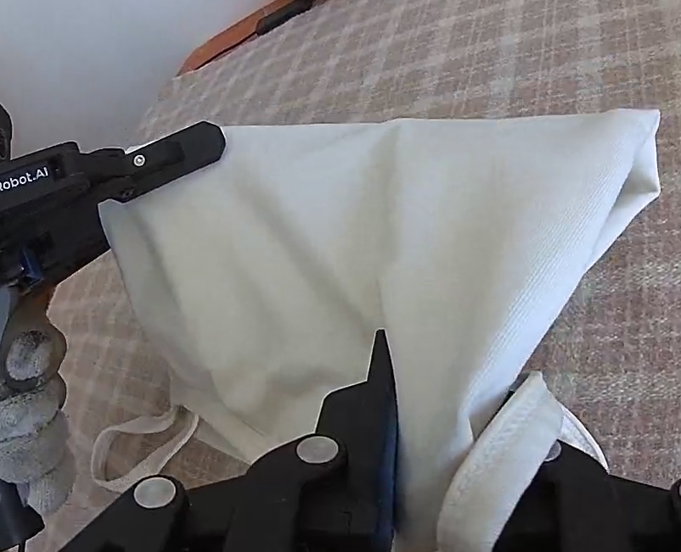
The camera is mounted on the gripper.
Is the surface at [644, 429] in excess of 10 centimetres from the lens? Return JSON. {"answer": true}
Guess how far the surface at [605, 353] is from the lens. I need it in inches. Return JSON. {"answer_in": 5.9}
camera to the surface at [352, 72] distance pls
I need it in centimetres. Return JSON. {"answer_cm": 34.1}
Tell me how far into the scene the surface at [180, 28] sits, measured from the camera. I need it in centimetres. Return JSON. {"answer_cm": 60.4}
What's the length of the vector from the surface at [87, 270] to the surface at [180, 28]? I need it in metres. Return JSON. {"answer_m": 0.338}
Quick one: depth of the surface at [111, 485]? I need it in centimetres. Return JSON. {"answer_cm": 24.6}
